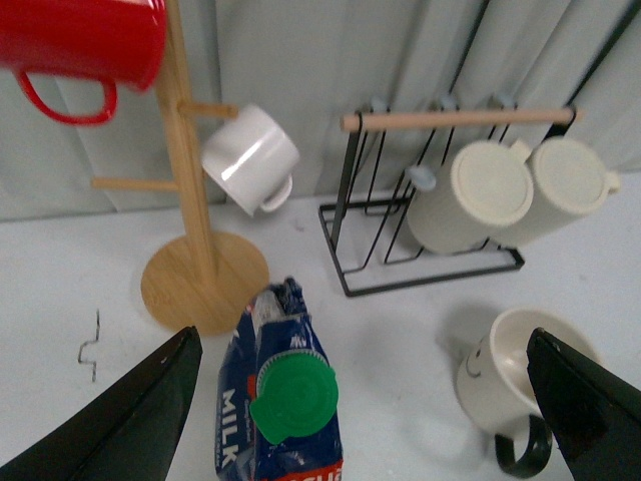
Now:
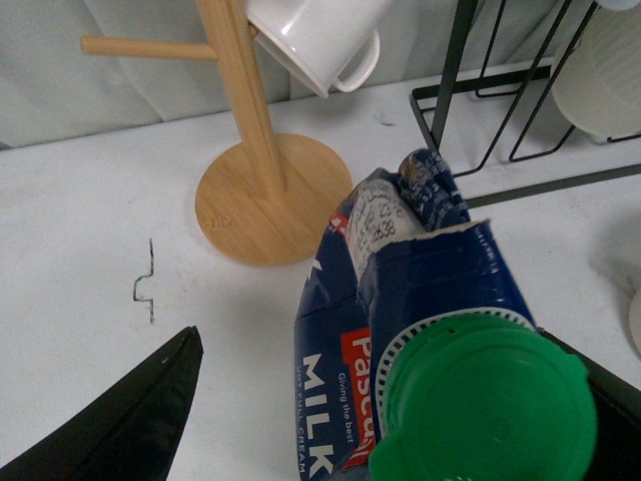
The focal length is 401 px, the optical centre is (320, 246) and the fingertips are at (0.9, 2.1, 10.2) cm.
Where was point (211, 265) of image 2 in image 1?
[150, 334]
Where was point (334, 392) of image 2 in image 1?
[241, 412]
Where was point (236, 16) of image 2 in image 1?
[195, 166]
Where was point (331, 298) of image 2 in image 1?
[243, 354]
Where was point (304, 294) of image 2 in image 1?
[227, 353]
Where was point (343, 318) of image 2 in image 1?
[249, 366]
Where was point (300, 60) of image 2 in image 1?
[235, 195]
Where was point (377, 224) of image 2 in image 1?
[263, 312]
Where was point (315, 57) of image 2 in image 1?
[246, 193]
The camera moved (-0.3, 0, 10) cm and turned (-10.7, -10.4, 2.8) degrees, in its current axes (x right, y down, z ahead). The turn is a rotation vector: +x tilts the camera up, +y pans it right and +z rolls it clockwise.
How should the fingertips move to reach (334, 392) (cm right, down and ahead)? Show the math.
Match in image 1: (241, 412)
Lens distortion: small
Without the rotation = (241, 412) rotated by (10.7, 10.4, -2.8) degrees = (323, 329)
Parallax in y = 329 - 392 = -63 px
Pixels from centre = 329 - 246 = 83 px
Depth = (focal length * move down - pixels from centre * move ahead) / parallax = (401 * 0 - 83 * 10) / (-63) = (0 - 830) / (-63) = -830 / (-63) = 13.2 cm
Right of the camera = (x - centre x) * depth / focal length = (334 - 320) * 13.2 / 401 = 0.5 cm
Down from the camera = (y - centre y) * depth / focal length = (392 - 246) * 13.2 / 401 = 4.8 cm
Offset = (right, down, depth) - fingertips = (0.5, 4.8, 13.2) - (0.9, 2.1, 10.2) = (-0.4, 2.7, 3.0) cm
Would closing now pinch that exact spot? no
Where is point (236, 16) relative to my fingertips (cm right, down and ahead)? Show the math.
Match in image 1: (195, 166)
Lens distortion: small
Without the rotation = (195, 166) rotated by (10.7, 10.4, -2.8) degrees = (261, 94)
Parallax in y = 94 - 16 = 78 px
Pixels from centre = 94 - 246 = -152 px
Depth = (focal length * move down - pixels from centre * move ahead) / parallax = (401 * 0 - (-152) * 10) / 78 = (0 - (-1520)) / 78 = 1520 / 78 = 19.5 cm
Right of the camera = (x - centre x) * depth / focal length = (236 - 320) * 19.5 / 401 = -4.1 cm
Down from the camera = (y - centre y) * depth / focal length = (16 - 246) * 19.5 / 401 = -11.2 cm
Offset = (right, down, depth) - fingertips = (-4.1, -11.2, 19.5) - (0.9, 2.1, 10.2) = (-5.0, -13.3, 9.3) cm
Would closing now pinch that exact spot? no
